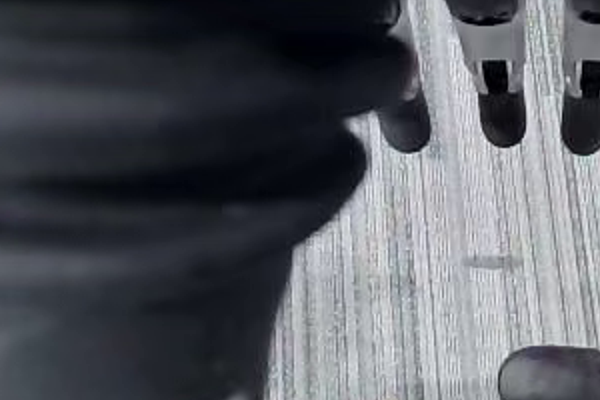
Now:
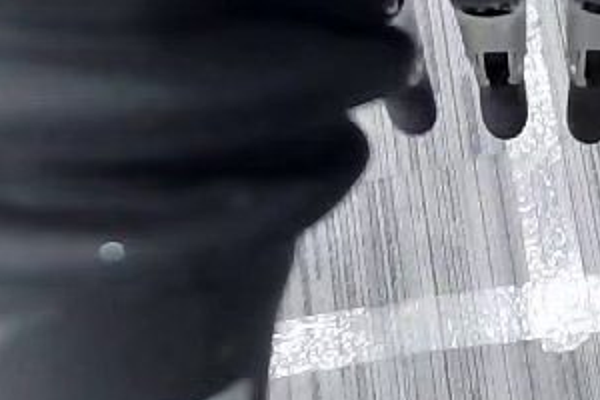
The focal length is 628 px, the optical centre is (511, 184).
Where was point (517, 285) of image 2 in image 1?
hidden
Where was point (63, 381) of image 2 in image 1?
on the gripper
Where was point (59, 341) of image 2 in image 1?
on the gripper
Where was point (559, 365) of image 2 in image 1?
hidden
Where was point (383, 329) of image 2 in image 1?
hidden
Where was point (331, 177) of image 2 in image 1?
on the gripper
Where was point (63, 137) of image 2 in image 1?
on the gripper
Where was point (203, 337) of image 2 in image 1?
on the gripper
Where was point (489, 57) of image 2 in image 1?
on the gripper
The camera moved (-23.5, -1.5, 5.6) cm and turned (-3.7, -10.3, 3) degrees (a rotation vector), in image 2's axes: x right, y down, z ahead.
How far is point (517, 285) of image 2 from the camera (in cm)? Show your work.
In image 1: hidden, so can't triangulate
Depth ≈ 64.8 cm
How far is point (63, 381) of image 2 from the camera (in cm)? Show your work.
In image 1: it moves with the camera, so can't triangulate
Depth ≈ 6.2 cm
